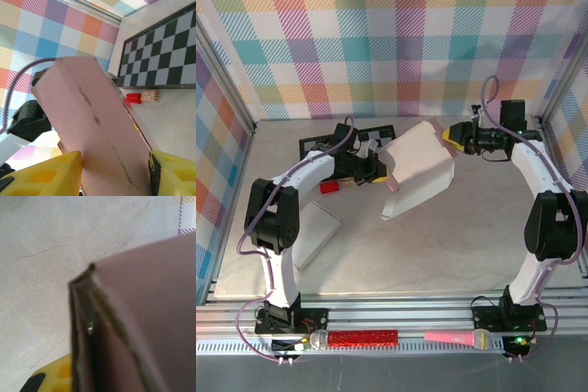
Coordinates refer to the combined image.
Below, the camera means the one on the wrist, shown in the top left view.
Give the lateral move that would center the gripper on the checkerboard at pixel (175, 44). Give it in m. Right 0.140 metres
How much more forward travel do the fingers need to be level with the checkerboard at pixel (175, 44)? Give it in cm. About 31.1 centimetres
